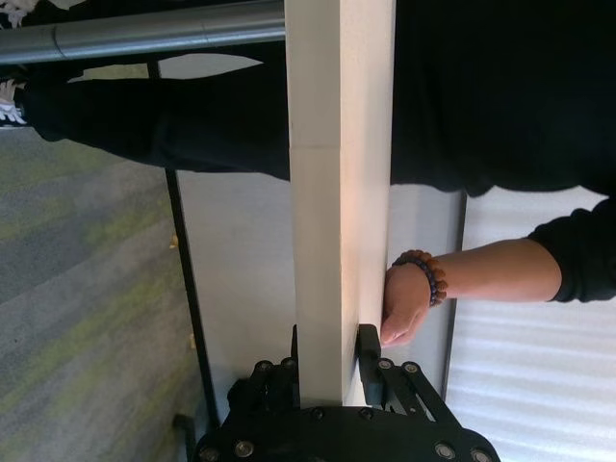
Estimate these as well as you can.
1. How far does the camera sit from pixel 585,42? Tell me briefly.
In camera coordinates, pixel 585,42 has a depth of 36.2 cm.
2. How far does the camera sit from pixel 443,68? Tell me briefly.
In camera coordinates, pixel 443,68 has a depth of 42.2 cm.
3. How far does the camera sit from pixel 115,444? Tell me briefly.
In camera coordinates, pixel 115,444 has a depth of 114.0 cm.
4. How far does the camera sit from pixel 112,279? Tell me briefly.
In camera coordinates, pixel 112,279 has a depth of 110.1 cm.
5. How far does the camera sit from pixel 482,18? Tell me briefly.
In camera coordinates, pixel 482,18 has a depth of 39.6 cm.
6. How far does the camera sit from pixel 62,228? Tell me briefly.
In camera coordinates, pixel 62,228 has a depth of 93.1 cm.
